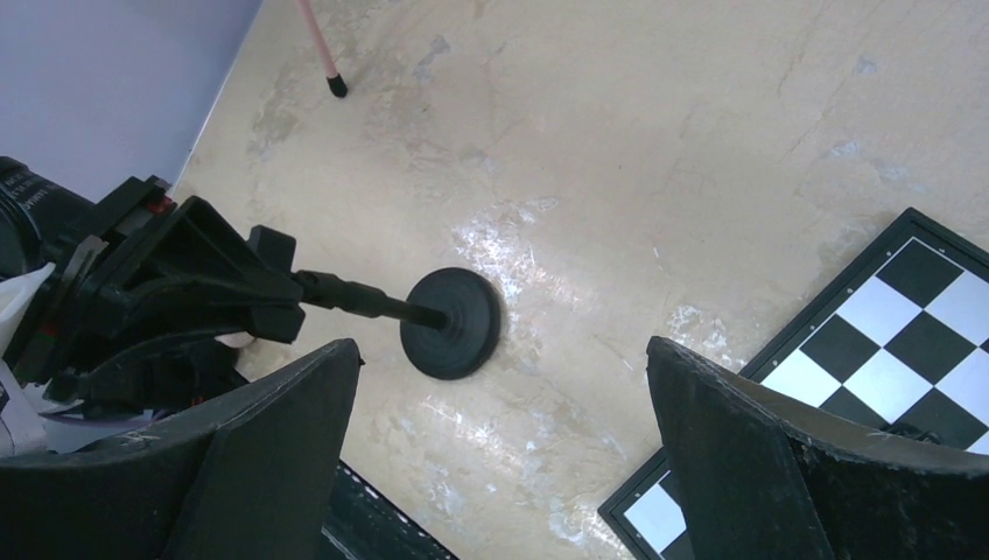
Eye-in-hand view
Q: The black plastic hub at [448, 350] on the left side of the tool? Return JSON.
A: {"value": true}
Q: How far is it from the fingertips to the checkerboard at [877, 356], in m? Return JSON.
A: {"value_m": 0.319}
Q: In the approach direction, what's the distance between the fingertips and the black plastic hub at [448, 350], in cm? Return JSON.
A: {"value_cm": 20.7}
